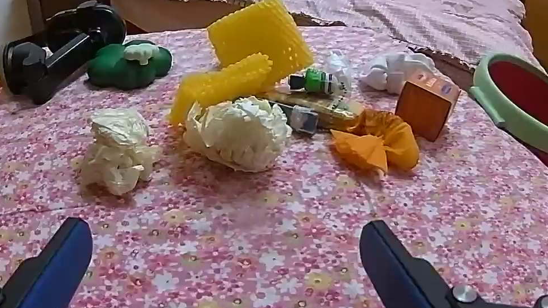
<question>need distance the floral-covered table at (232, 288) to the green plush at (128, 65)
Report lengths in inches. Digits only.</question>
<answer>10.0</answer>
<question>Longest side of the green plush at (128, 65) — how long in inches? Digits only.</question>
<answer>3.6</answer>
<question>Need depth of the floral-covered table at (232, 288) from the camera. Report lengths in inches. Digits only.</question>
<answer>6.7</answer>
